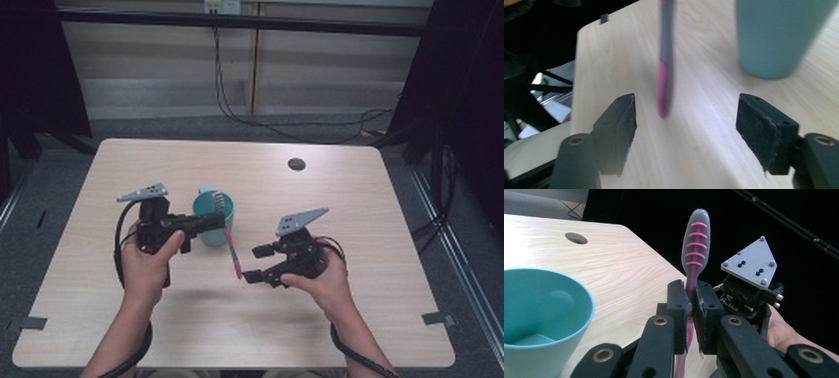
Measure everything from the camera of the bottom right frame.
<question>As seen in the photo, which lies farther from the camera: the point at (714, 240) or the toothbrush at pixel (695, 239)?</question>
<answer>I'd go with the point at (714, 240).</answer>
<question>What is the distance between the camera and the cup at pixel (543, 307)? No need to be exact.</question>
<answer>Looks like 19 cm.</answer>
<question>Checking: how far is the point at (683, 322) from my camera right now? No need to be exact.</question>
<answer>Approximately 8 cm.</answer>
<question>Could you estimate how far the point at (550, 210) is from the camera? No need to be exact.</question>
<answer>161 cm, roughly.</answer>
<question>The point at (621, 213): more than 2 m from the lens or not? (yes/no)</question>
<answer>No.</answer>
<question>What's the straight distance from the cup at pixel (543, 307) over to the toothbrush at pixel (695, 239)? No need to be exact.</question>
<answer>~19 cm</answer>
